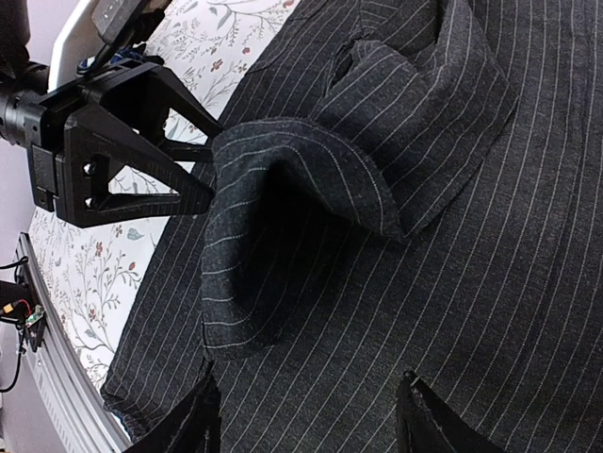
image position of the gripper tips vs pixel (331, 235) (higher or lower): lower
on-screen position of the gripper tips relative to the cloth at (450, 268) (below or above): below
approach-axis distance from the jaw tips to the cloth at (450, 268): 7.1 centimetres
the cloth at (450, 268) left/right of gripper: right
